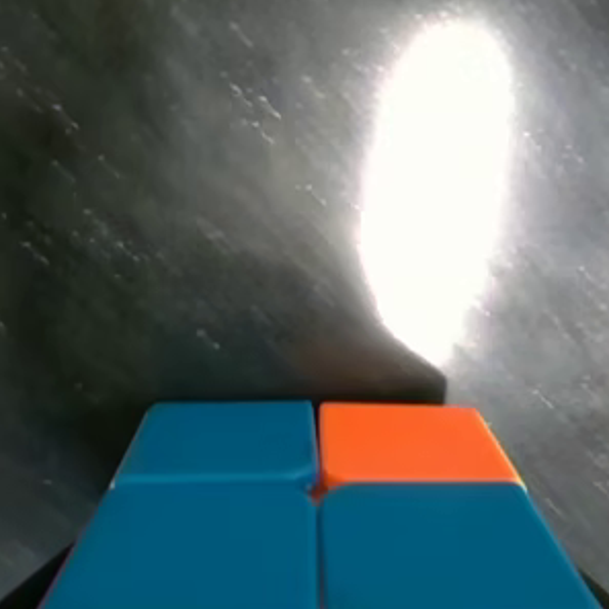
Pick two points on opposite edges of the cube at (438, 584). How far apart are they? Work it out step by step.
True span ≈ 2.5 cm
Edges: (325, 584), (583, 584)
Apparent span = 583 - 325 = 258 px
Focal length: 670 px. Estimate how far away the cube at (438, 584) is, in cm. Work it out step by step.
Distance = focal length · true span / apparent span = 670 · 2.5 / 258 = 6.5 cm
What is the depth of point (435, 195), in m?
0.09
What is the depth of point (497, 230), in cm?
9.6
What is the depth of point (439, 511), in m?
0.08
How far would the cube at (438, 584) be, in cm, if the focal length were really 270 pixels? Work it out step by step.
Distance = focal length · true span / apparent span = 270 · 2.5 / 258 = 2.6 cm
